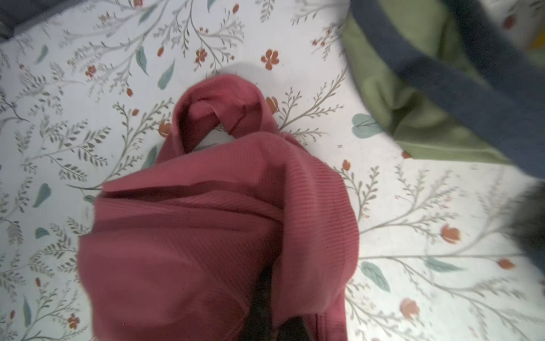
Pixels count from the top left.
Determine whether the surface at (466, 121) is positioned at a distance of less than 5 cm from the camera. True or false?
false

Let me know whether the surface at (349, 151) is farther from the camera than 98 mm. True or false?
true

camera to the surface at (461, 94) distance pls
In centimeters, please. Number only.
9.0

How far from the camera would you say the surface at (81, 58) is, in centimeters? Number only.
22.3

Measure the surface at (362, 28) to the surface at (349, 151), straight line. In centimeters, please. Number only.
7.9

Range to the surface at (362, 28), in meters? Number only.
0.132

